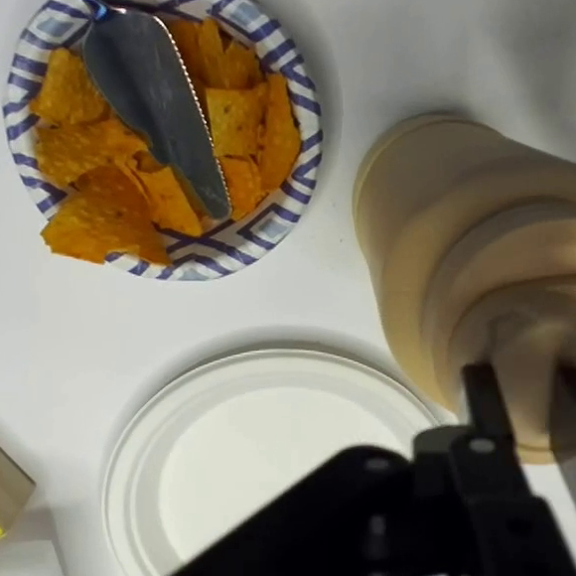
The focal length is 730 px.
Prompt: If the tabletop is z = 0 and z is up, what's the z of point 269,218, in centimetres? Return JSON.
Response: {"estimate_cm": 3.2}

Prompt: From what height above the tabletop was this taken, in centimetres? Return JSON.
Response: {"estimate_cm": 41.4}

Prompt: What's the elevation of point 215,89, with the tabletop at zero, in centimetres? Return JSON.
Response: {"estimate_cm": 3.1}

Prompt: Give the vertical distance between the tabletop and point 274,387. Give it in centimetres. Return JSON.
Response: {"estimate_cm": 0.0}

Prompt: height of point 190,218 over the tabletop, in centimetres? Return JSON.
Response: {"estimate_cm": 1.9}

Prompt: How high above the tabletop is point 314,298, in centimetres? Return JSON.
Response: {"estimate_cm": 0.0}

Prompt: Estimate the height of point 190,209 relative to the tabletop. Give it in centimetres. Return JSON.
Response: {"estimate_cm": 2.0}

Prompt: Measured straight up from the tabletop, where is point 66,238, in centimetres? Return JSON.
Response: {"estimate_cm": 5.1}

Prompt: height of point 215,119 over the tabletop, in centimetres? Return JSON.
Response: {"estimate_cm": 3.9}

